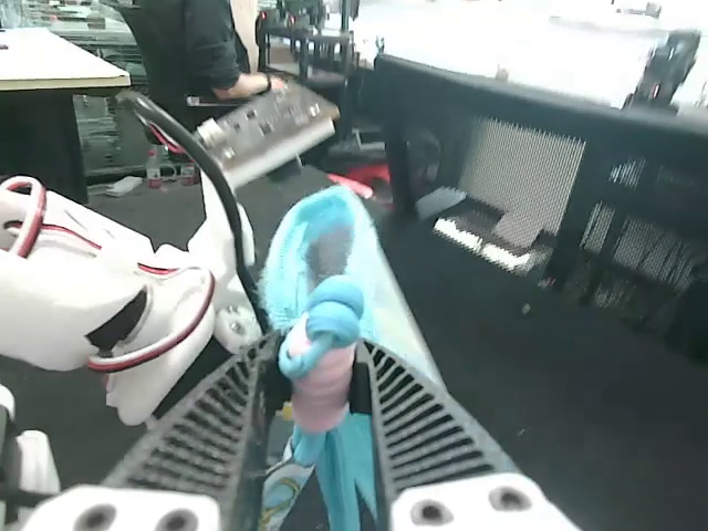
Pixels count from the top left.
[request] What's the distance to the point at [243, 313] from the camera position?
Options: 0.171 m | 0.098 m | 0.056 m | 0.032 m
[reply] 0.171 m
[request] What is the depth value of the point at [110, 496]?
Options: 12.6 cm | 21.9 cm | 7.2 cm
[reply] 7.2 cm
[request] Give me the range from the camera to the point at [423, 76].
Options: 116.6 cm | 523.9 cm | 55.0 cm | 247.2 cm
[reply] 55.0 cm
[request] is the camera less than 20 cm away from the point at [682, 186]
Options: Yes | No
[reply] No
